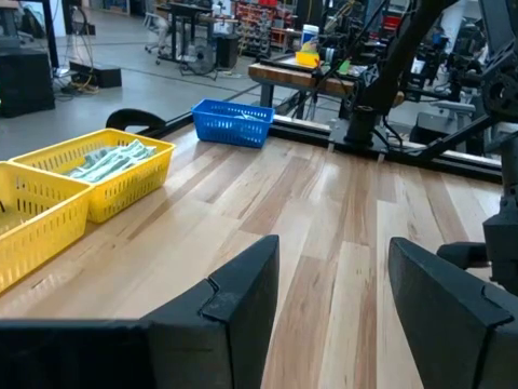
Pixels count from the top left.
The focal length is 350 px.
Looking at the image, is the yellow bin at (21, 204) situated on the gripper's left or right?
left

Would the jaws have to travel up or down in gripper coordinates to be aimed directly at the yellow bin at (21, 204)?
down

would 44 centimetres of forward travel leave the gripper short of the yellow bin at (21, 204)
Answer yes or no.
no

